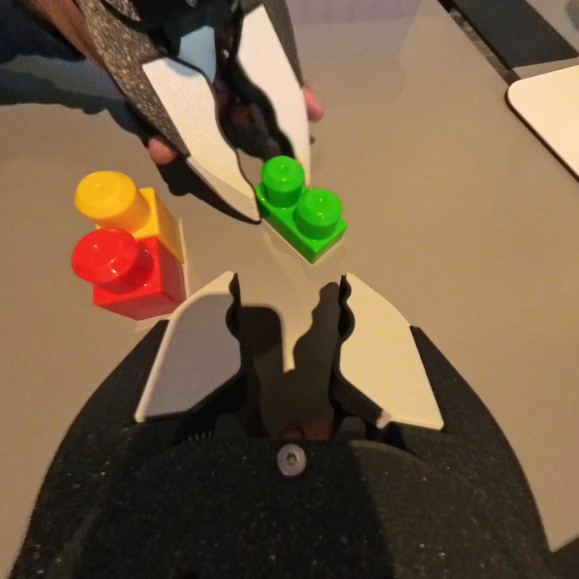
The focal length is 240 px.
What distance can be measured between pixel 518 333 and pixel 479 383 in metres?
0.047

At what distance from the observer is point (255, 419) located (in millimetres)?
137

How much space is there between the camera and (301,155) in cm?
16.2

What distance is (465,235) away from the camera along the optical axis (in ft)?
0.608

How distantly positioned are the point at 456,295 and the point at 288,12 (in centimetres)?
19.9

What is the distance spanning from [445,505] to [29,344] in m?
0.206

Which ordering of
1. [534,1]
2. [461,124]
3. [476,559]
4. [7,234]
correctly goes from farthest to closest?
1. [534,1]
2. [461,124]
3. [7,234]
4. [476,559]

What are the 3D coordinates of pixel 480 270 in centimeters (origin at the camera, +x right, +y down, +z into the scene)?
(13.8, -1.4, 17.6)

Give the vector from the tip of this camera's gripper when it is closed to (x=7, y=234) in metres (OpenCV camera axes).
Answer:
(-0.190, -0.029, 0.019)

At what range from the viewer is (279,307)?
159mm

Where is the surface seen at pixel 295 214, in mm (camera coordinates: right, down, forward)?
(4, -49, 160)

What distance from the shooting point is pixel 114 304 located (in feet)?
0.388

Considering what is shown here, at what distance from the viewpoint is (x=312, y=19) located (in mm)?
262

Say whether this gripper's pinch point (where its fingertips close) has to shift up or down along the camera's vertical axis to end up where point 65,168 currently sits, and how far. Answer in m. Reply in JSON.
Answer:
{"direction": "up", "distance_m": 0.083}

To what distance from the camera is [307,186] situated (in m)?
0.185

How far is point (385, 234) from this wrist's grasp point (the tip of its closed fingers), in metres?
0.087

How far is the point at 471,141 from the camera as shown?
217 millimetres

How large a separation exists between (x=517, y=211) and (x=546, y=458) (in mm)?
172

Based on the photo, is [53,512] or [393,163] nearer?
[53,512]

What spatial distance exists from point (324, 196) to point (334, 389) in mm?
108

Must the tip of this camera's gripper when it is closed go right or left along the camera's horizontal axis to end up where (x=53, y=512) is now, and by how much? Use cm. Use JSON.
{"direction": "left", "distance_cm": 4.4}

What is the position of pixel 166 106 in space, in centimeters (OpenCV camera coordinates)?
(-6.3, -9.4, 12.4)

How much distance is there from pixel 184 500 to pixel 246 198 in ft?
0.488

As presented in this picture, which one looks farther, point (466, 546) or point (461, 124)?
point (461, 124)

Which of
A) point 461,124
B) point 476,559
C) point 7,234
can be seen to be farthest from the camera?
point 461,124

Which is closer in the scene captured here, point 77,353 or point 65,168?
point 77,353

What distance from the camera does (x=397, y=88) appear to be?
0.235 meters
